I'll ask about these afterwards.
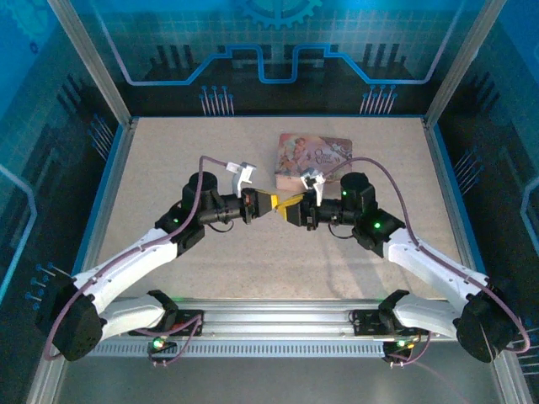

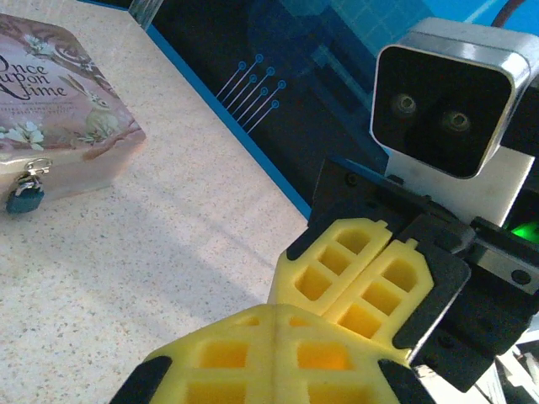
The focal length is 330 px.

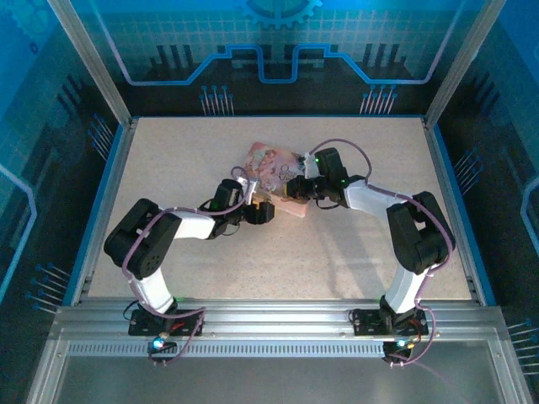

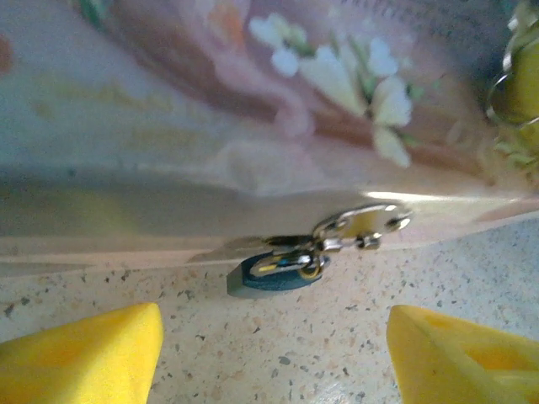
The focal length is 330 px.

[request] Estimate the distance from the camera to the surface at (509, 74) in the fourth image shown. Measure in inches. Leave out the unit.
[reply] 3.0
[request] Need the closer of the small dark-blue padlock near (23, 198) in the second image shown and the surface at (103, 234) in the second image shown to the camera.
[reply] small dark-blue padlock near (23, 198) in the second image shown
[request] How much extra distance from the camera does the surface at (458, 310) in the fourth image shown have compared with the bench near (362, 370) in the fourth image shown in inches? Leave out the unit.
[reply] 1.5
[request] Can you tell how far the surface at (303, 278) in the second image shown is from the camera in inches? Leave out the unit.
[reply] 4.5
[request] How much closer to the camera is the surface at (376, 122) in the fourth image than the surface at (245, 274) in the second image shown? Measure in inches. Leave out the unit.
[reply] 16.4
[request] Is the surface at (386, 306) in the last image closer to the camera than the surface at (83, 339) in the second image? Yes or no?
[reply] yes
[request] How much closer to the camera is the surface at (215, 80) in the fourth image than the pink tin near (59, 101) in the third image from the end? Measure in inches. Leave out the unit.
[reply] 10.5
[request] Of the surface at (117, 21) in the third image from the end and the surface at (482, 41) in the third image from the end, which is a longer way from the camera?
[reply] surface at (117, 21) in the third image from the end
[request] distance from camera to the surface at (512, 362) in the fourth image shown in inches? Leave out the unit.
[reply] 2.6
